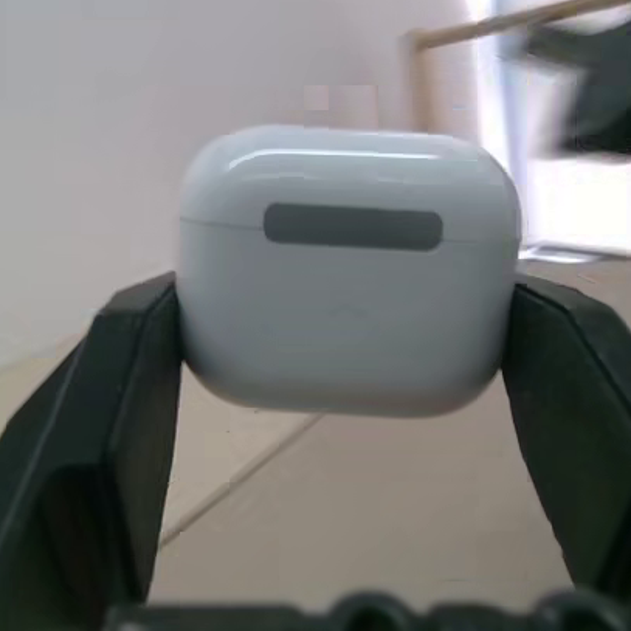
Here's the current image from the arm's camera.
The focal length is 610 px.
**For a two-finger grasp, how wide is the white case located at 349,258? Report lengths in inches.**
1.9 inches.

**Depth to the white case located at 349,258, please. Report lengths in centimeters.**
8.6 centimeters.

